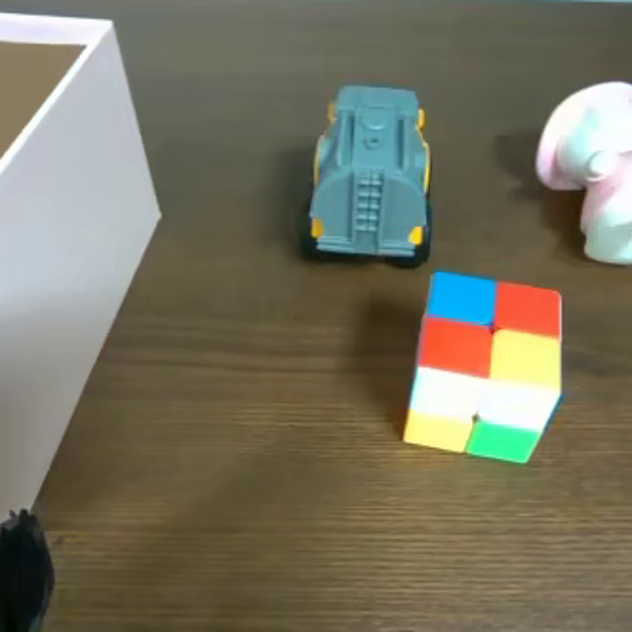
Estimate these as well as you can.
**What width must the gripper clear to close on the grey toy truck, in mm?**
50 mm

**Distance of the coloured cube at pixel (x=488, y=381) from the lens, in mm?**
208 mm

**Give your best guess for how wide the coloured cube at pixel (x=488, y=381) is. Answer in mm.**
48 mm

**closer to camera: the pink-and-white toy or the grey toy truck?**
The grey toy truck

**Figure out the length of the grey toy truck. Answer in mm.**
79 mm

